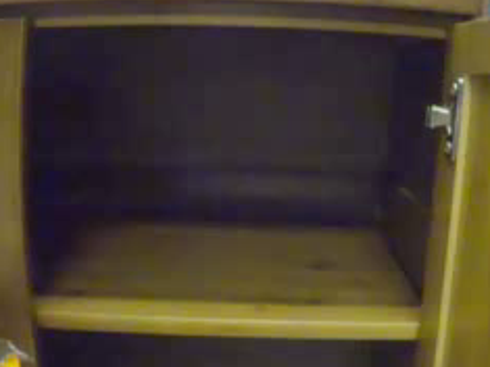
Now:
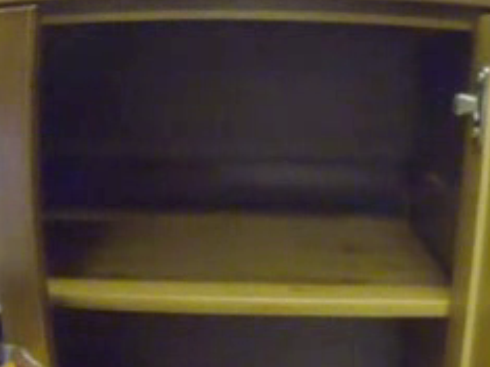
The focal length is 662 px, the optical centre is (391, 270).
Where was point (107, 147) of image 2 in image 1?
[74, 155]
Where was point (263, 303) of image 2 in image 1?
[225, 323]
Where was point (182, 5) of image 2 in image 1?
[142, 9]
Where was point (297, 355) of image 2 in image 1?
out of view
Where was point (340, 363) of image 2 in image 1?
out of view
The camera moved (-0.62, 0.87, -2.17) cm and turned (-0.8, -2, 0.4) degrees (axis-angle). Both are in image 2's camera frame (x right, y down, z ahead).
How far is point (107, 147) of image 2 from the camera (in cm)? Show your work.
Same point in image 1: (74, 155)
Lens distortion: too large to triangulate
Estimated depth ≈ 76.3 cm
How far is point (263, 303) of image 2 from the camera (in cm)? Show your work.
Same point in image 1: (225, 323)
Lens distortion: too large to triangulate
Estimated depth ≈ 46.0 cm
